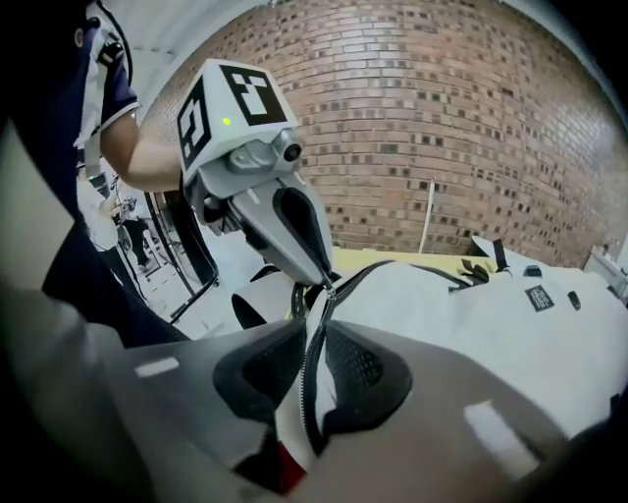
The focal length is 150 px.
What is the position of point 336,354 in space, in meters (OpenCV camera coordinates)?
(0.012, 0.072, 0.086)

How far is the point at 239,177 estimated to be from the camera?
95mm

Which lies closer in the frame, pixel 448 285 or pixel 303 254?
pixel 303 254

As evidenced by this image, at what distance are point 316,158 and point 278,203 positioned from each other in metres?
0.81

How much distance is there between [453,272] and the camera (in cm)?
26.7

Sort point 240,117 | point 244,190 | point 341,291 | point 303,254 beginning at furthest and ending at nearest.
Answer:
1. point 341,291
2. point 303,254
3. point 244,190
4. point 240,117

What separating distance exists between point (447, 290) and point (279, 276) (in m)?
0.25

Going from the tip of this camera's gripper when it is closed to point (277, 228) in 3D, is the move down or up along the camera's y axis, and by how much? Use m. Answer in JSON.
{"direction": "up", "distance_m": 0.067}

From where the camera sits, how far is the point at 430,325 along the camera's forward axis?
13.4 centimetres

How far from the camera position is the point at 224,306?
3.474ft

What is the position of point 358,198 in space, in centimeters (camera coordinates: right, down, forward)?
(23.8, -27.8, 82.0)

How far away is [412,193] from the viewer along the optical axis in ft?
2.29

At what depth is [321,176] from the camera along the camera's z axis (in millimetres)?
825

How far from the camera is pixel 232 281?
105.7cm

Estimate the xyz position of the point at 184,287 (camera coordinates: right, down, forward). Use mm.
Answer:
(-1246, 380, 1094)

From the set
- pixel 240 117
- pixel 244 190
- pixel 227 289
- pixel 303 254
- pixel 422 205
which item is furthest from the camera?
pixel 227 289

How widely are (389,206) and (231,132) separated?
0.87m

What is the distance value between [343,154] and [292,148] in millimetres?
760

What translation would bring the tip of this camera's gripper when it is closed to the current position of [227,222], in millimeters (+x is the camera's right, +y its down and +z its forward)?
(-79, -76, 20)

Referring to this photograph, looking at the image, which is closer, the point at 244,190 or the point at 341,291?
the point at 244,190

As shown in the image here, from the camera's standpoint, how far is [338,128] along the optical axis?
659 millimetres

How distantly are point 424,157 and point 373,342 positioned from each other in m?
0.89

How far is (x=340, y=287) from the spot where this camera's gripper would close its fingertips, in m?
0.08

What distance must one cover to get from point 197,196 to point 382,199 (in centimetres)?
85.3

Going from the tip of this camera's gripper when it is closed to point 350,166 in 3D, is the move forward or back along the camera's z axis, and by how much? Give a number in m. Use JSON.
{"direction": "forward", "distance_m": 0.639}

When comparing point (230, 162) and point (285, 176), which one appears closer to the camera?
point (230, 162)

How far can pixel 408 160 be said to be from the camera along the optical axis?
626 mm
